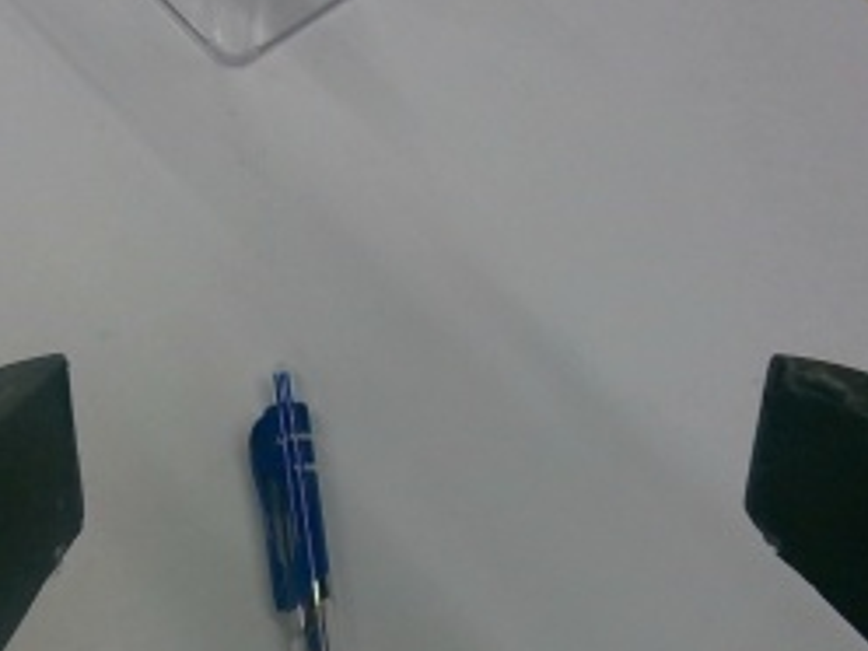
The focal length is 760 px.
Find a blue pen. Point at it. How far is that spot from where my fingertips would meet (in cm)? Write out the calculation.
Where the fingertips would meet: at (401, 386), depth ~ 11.2 cm
Blue pen: at (285, 456), depth ~ 19.2 cm
Ahead = object depth - fingertip depth = 19.2 - 11.2 = 8.0 cm
Right of the fingertips ~ -2.3 cm
Down from the fingertips ~ 2.3 cm
Distance = sqrt(ahead**2 + right**2 + down**2) = sqrt(8.0**2 + (-2.3)**2 + 2.3**2) = 8.6 cm
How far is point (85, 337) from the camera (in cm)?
19.9
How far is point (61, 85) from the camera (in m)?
0.22
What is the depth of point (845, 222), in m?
0.26
